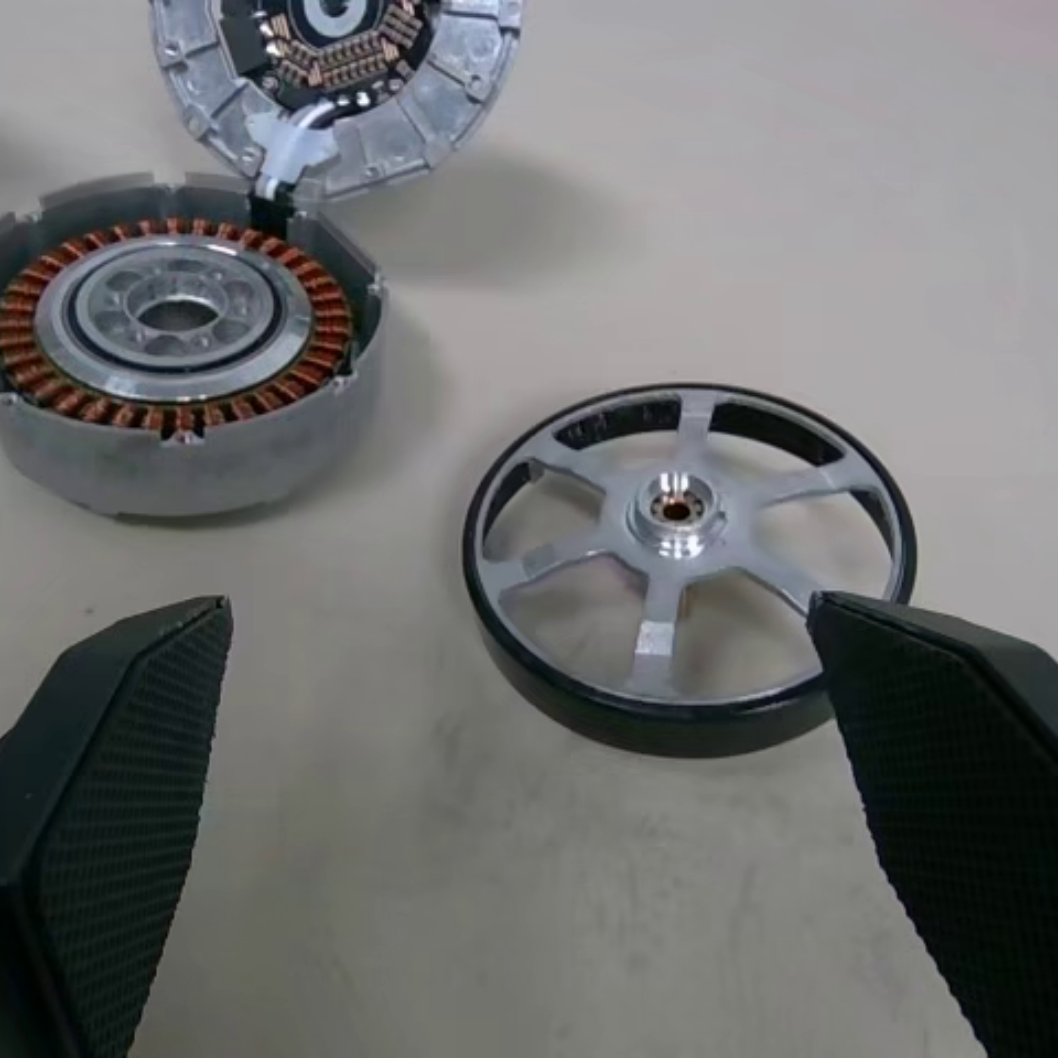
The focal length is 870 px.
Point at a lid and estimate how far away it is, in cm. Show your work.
Pixel: (333, 100)
Opposite edges: (177, 103), (492, 103)
Size in the image = 492 - 177 = 315 px
Actual size: about 7.8 cm
Depth = focal length * actual size / size in the image = 870 * 7.8 / 315 = 21.5 cm
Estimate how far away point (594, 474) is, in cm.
17.5
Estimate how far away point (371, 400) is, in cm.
19.8
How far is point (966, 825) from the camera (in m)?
0.073
